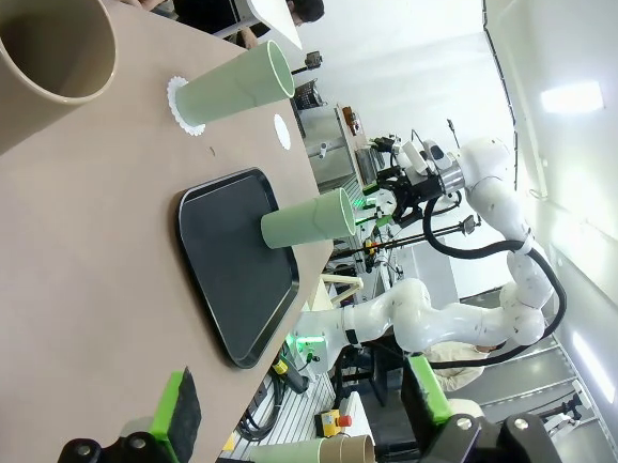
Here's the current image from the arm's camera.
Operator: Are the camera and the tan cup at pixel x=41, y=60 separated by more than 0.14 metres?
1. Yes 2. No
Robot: 1
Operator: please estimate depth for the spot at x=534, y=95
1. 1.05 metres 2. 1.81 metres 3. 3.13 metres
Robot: 3
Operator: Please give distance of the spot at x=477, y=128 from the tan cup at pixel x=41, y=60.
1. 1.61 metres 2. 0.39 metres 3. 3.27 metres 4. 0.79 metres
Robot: 3
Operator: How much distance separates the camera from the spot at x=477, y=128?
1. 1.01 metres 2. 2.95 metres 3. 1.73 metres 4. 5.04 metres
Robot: 2
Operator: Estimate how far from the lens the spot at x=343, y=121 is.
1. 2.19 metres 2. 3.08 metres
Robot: 1
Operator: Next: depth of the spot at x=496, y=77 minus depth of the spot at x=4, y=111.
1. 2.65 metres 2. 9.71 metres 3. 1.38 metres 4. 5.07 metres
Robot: 1
